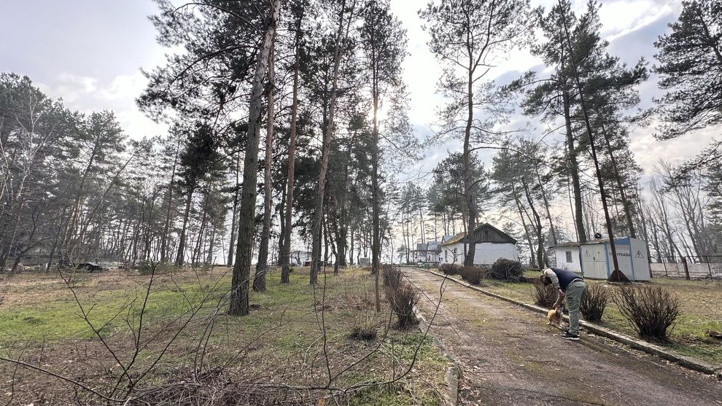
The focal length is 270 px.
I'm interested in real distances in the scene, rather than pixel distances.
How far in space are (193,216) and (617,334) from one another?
32238mm

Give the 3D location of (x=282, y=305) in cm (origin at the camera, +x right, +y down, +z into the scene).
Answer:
(-215, 282, 747)

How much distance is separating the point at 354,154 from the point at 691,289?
1811 cm

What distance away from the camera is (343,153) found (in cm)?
1778

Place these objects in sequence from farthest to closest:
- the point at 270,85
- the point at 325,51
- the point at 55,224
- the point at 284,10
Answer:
the point at 55,224 > the point at 325,51 > the point at 284,10 > the point at 270,85

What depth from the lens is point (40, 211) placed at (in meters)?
18.2

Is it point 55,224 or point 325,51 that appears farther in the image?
point 55,224

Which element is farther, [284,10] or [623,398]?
[284,10]

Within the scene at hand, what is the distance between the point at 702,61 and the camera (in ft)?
37.5

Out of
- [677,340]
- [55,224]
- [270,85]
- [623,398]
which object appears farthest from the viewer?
[55,224]

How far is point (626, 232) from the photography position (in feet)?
90.3

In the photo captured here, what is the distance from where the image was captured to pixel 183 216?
2735cm

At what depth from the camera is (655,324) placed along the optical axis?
4715 mm

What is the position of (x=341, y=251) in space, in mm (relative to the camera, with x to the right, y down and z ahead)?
(-1675, 4149, 23424)

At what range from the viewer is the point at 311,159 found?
1601 centimetres

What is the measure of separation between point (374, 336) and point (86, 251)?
22.0m

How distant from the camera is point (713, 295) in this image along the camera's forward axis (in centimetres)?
961

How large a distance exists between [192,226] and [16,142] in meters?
15.5

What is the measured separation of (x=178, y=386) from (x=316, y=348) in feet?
6.80

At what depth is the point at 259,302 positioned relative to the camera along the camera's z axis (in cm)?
797

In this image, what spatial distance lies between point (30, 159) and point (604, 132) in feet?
111

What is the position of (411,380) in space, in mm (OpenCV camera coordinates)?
(566, 1995, 3051)

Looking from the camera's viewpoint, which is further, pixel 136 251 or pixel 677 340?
pixel 136 251
